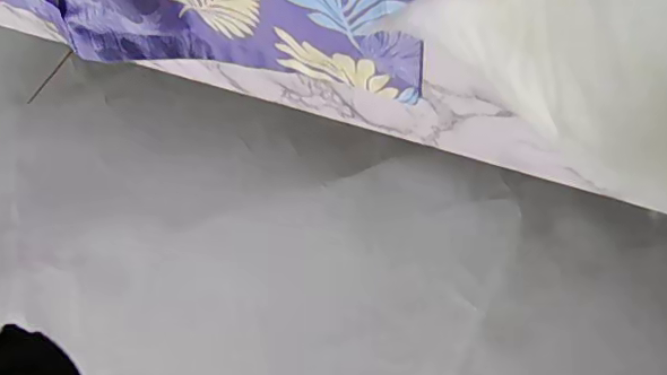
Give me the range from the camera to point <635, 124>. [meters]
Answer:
Approximately 0.165 meters.
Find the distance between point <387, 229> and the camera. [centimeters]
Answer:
Approximately 59.4 centimeters.
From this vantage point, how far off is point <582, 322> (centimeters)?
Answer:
Approximately 55.3 centimeters.
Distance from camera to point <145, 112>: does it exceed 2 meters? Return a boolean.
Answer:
False
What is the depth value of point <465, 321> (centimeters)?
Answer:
Approximately 56.2 centimeters.
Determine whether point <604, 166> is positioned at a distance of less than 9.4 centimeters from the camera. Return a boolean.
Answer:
False
